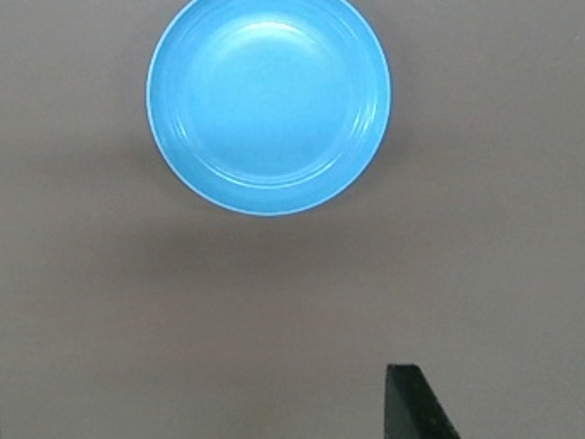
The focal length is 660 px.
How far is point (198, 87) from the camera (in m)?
0.548
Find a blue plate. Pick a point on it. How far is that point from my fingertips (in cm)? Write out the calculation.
Where the fingertips would meet: at (193, 379), depth: about 16.4 cm
Blue plate: at (269, 96), depth: about 55.0 cm
Ahead = object depth - fingertip depth = 55.0 - 16.4 = 38.6 cm
Right of the fingertips: about 3.9 cm
Down from the fingertips: about -9.0 cm
Straight-line distance = sqrt(ahead^2 + right^2 + down^2) = sqrt(38.6^2 + 3.9^2 + (-9.0)^2) = 39.8 cm
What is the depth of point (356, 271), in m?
0.583
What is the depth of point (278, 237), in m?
0.579
